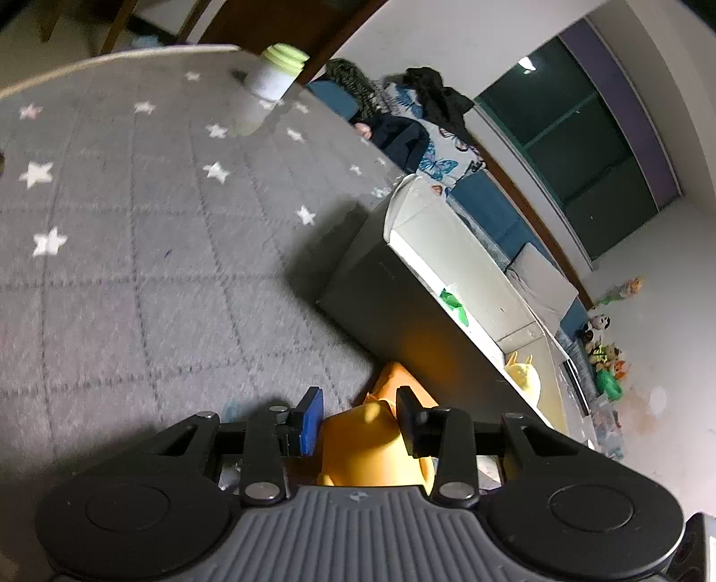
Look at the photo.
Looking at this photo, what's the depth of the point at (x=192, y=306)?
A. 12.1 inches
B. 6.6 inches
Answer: B
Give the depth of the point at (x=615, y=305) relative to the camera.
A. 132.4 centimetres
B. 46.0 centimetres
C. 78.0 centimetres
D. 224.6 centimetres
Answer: D
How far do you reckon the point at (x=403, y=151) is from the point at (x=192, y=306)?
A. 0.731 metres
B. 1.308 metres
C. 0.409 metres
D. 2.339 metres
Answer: B
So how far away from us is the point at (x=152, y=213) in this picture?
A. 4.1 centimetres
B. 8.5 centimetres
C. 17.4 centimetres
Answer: C
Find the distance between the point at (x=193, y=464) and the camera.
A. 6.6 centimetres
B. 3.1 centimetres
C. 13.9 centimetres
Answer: A
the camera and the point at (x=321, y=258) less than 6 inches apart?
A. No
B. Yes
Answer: A
